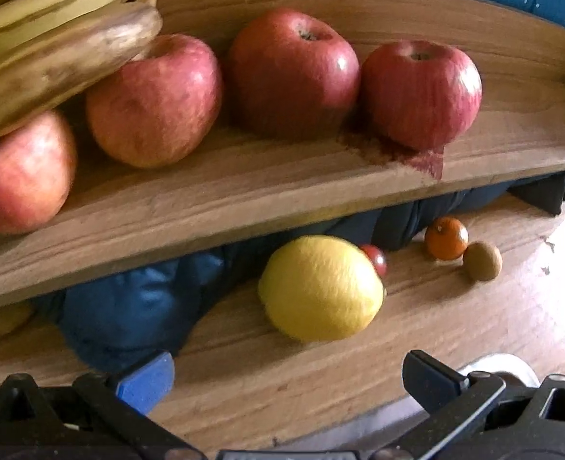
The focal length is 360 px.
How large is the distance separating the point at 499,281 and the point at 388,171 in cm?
12.8

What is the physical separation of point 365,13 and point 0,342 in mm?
315

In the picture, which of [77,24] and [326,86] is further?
[326,86]

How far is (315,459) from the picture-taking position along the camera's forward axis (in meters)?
0.06

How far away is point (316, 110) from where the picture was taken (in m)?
0.16

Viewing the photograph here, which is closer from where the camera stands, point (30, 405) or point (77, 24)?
point (30, 405)

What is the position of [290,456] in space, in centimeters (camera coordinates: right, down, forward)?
(0.1, 4.2, 5.7)

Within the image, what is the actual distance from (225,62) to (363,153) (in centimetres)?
8.6

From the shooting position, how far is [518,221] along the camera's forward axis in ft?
0.84

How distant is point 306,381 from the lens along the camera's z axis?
7.20 inches

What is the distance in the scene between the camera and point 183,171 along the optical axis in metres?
0.17

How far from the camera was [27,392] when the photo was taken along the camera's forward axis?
6.8 cm

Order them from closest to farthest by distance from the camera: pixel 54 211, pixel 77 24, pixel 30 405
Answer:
pixel 30 405, pixel 77 24, pixel 54 211

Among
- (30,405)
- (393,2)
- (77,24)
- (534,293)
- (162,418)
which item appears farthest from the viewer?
(534,293)

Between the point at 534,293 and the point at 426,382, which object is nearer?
the point at 426,382

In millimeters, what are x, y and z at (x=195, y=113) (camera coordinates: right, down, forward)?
(-37, -50, 144)

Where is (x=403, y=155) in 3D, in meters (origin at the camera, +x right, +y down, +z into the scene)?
(0.067, -0.042, 0.188)

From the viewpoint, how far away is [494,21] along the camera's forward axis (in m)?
0.21

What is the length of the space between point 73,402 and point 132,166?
125 mm

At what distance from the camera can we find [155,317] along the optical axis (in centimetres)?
16.9

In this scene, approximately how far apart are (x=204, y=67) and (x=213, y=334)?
0.457ft

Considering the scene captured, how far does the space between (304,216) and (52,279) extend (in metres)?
0.12

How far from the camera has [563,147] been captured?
0.22 m
